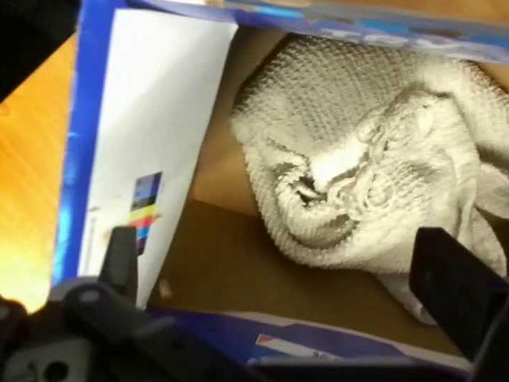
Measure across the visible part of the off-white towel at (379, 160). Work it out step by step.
Actual span ≈ 19.4 cm
Endpoints: (239, 95), (505, 219)
Span in pixels = √((505 - 239)² + (219 - 95)²) = 293 px
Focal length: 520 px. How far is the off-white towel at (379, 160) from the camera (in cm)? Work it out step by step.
Distance = focal length × actual span / span in pixels = 520 × 19.4 / 293 = 34.4 cm
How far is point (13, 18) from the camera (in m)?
0.666
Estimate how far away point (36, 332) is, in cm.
11.0
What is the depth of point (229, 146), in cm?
38.9
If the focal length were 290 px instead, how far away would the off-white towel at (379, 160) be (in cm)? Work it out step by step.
Distance = focal length × actual span / span in pixels = 290 × 19.4 / 293 = 19.2 cm
